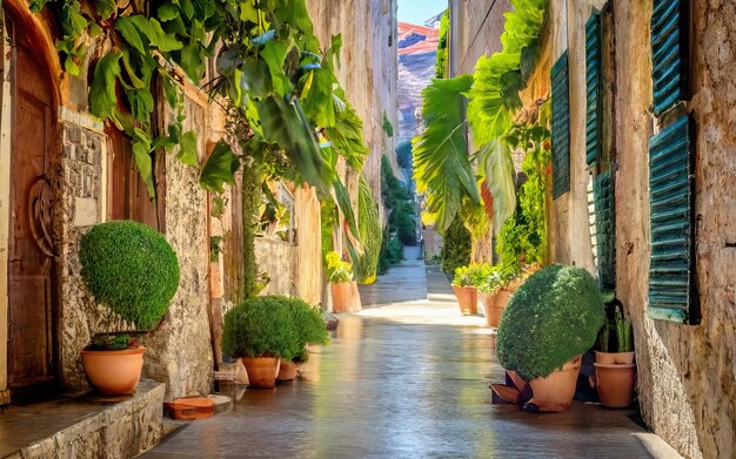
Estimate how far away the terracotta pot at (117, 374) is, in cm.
514.5
